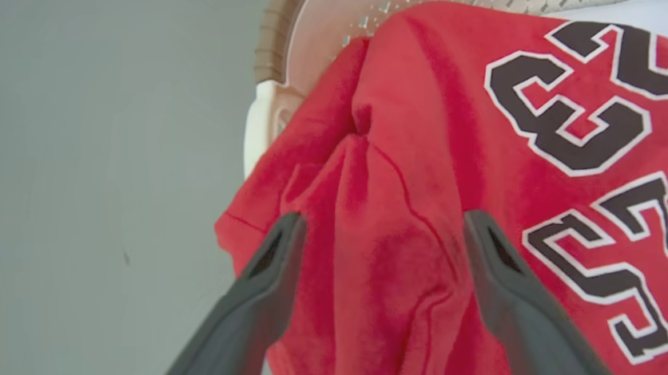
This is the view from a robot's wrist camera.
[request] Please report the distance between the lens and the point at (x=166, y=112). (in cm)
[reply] That's 36.2 cm.
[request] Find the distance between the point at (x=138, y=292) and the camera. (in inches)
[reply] It's about 14.0 in away.
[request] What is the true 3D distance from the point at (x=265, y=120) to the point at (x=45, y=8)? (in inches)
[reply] 15.0 in or so.
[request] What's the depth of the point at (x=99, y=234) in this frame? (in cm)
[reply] Estimated at 37.0 cm.
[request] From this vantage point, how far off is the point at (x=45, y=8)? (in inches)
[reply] Its depth is about 15.8 in.
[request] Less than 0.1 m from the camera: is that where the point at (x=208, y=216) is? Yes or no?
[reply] No.
